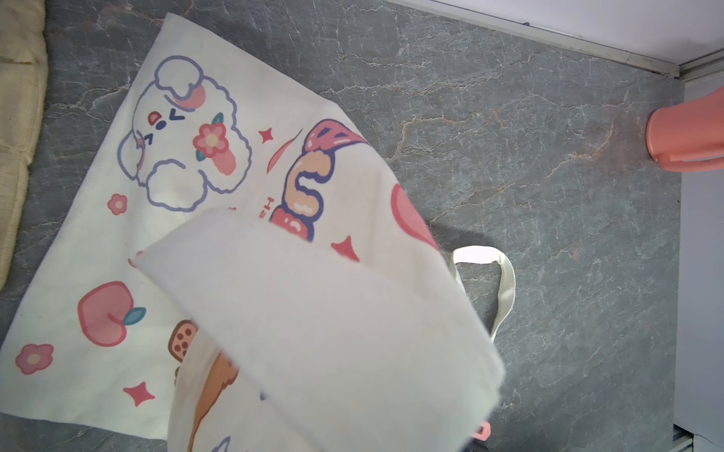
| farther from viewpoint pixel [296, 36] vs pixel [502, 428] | Pixel [502, 428]. |
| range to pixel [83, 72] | 21.9 cm. |
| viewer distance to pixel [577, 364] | 42.8 cm. |
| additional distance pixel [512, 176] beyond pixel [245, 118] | 11.6 cm. |
